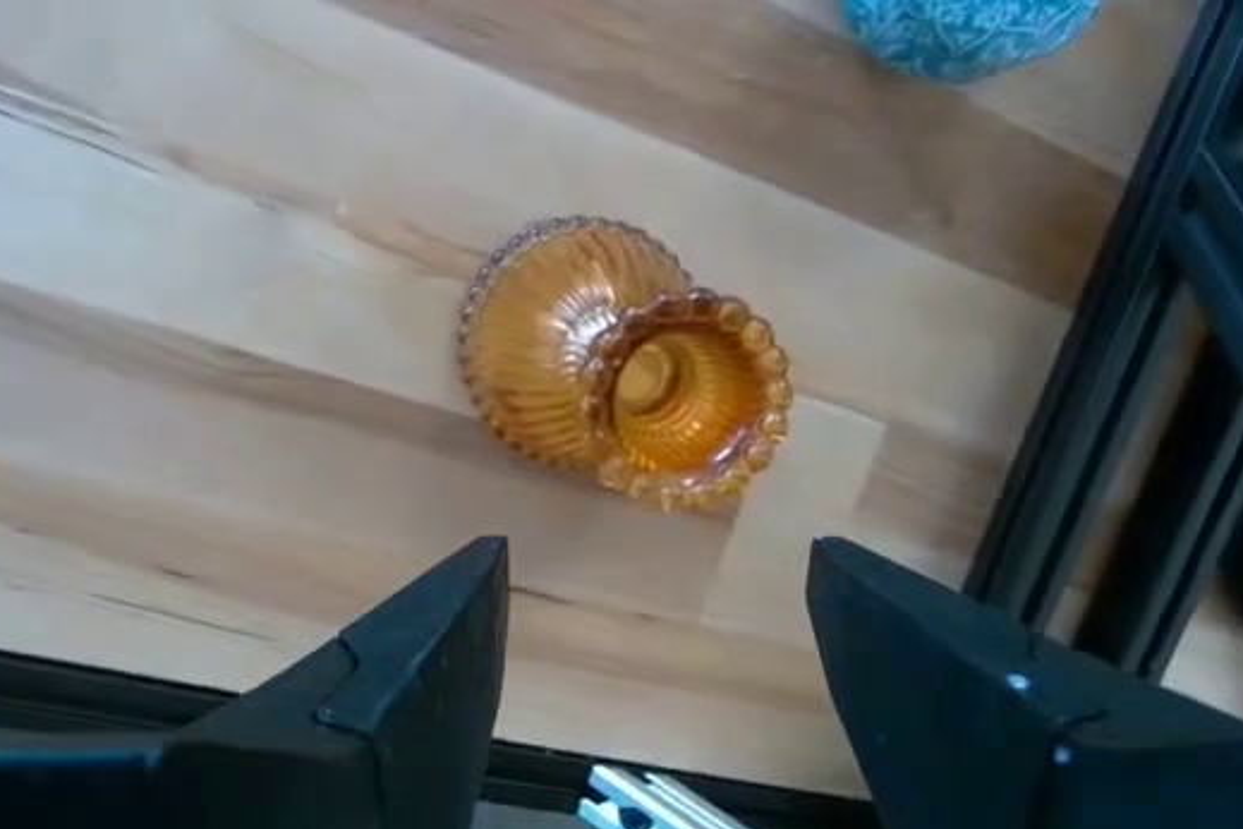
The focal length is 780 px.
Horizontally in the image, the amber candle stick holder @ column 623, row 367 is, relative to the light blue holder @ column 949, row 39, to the left.
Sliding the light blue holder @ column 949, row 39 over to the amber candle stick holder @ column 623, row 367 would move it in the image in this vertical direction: down.
